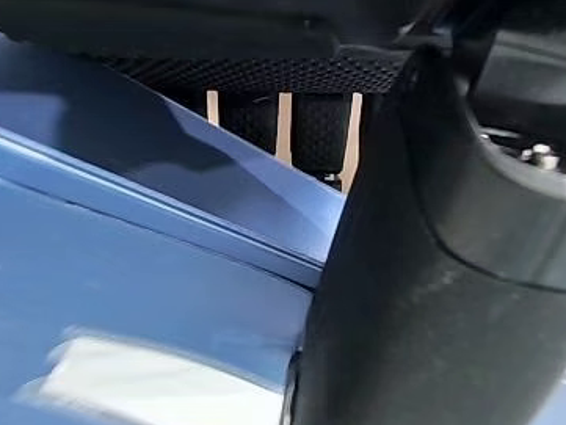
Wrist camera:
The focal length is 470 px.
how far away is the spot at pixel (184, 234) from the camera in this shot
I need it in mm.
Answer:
That's 85 millimetres.
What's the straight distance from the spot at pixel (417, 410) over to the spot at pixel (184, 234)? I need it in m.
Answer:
They're about 0.048 metres apart.
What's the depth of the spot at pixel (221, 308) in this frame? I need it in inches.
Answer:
It's roughly 3.7 inches from the lens.
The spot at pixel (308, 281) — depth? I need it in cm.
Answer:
I'd say 9.0 centimetres.
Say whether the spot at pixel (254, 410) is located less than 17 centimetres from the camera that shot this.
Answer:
yes
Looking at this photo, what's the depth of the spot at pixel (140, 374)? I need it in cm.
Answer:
10.5 centimetres, roughly.
